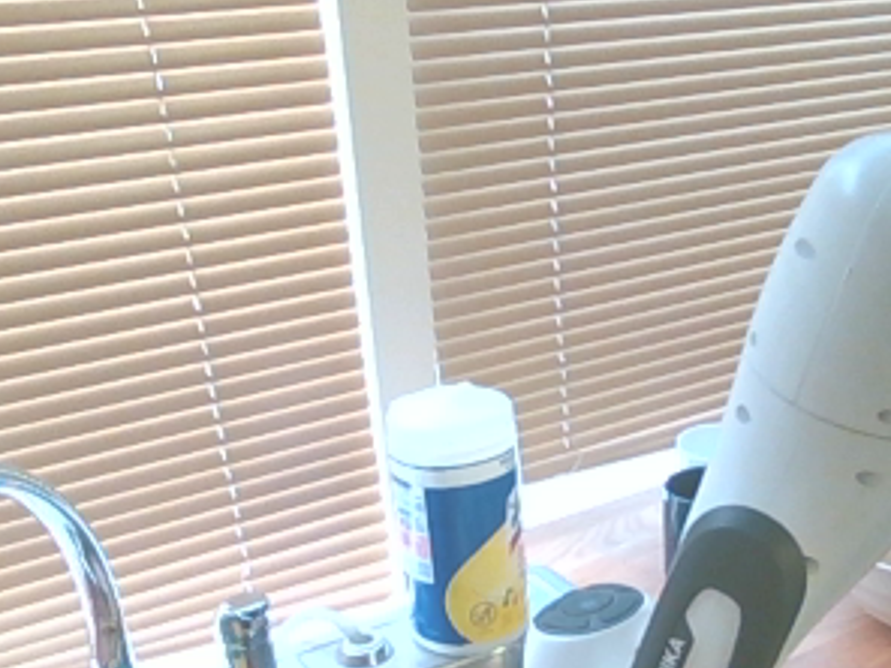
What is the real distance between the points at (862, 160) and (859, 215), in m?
0.025
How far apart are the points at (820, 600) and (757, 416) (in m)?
0.088
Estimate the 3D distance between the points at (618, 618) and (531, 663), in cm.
6.1
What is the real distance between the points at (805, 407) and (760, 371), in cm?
3.0
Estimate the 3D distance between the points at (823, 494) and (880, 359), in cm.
6.6
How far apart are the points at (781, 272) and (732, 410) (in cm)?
6.8
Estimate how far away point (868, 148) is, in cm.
50.3
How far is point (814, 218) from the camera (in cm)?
51.6
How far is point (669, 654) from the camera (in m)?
0.562
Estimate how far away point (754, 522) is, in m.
0.533
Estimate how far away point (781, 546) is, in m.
0.527
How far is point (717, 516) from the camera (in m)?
0.543
